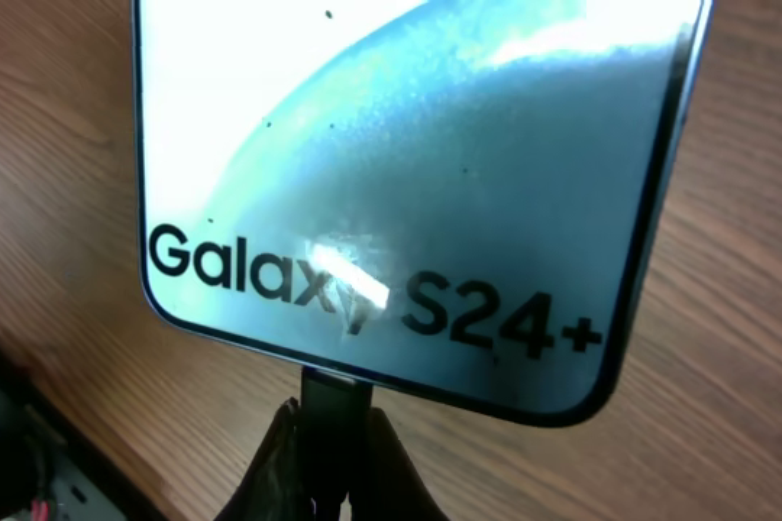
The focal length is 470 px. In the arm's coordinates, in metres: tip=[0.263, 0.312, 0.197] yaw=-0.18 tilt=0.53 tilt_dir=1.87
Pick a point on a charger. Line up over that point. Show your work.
Charger: at (335, 398)
Where the gripper would land: (435, 326)
Offset right in the picture: about 0.002 m
Offset up in the picture: about 0.012 m (as if seen from straight overhead; perspective puts the point's pixel below the landing spot)
Picture right, in the arm's axes = (cos(yaw), sin(yaw)) = (cos(-0.18), sin(-0.18)) = (0.984, -0.179)
Picture up, in the arm's axes = (-sin(yaw), cos(yaw)) = (0.179, 0.984)
Move = offset right * picture right + offset up * picture up = 0.002 * (0.984, -0.179) + 0.012 * (0.179, 0.984) = (0.004, 0.011) m
Target = tip + move = (0.263, 0.312) + (0.004, 0.011) = (0.267, 0.323) m
Distance to move = sqrt(0.004^2 + 0.011^2) = 0.012 m
Lined up to begin with (within 0.02 m)? 0.012 < 0.02, so yes
